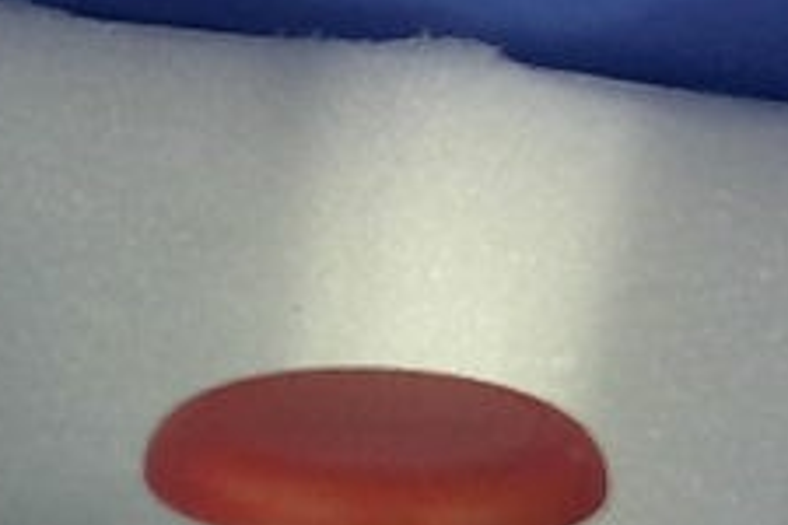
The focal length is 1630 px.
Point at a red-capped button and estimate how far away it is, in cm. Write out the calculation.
Pixel: (355, 481)
Endpoints: (152, 485), (604, 473)
Span in pixels = √((604 - 152)² + (485 - 473)²) = 452 px
Physical span ≈ 3.9 cm
Depth = focal length · physical span / span in pixels = 1630 · 3.9 / 452 = 14.1 cm
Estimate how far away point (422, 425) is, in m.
0.146
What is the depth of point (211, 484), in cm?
13.9
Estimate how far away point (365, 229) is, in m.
0.183
